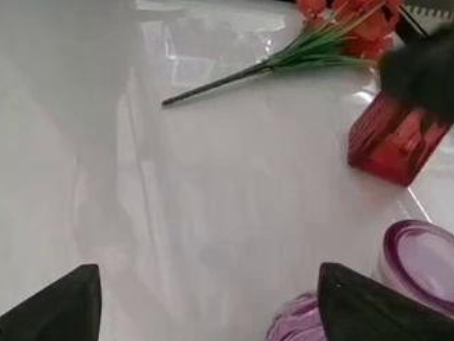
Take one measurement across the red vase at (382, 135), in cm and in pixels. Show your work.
True size ≈ 6.2 cm
Edge pixels: (354, 124), (429, 155)
Size in the image = √((429 − 354)² + (155 − 124)²) = 81 px
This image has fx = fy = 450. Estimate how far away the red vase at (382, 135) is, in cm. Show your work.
Depth = focal length × true size / size in the image = 450 × 6.2 / 81 = 34.4 cm
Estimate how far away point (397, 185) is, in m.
0.357
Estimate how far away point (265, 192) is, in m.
0.319
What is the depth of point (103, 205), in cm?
28.2
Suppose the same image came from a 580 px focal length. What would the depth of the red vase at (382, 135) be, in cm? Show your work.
Depth = focal length × true size / size in the image = 580 × 6.2 / 81 = 44.4 cm
